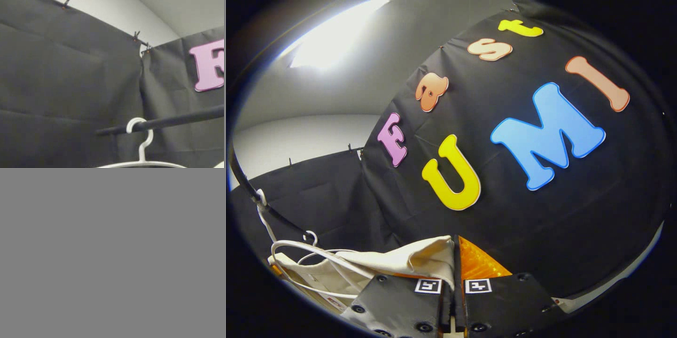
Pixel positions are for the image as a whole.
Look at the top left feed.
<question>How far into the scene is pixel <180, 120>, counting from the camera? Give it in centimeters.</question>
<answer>It's roughly 27 centimeters from the lens.</answer>
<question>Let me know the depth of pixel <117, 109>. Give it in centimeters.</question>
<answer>96 centimeters.</answer>
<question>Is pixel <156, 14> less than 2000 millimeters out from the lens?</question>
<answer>Nope</answer>
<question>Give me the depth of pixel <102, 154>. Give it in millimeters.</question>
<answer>Roughly 788 millimeters from the viewpoint.</answer>
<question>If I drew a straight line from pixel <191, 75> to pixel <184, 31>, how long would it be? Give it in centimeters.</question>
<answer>About 214 centimeters, straight-line.</answer>
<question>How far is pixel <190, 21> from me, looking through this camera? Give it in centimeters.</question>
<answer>Roughly 250 centimeters.</answer>
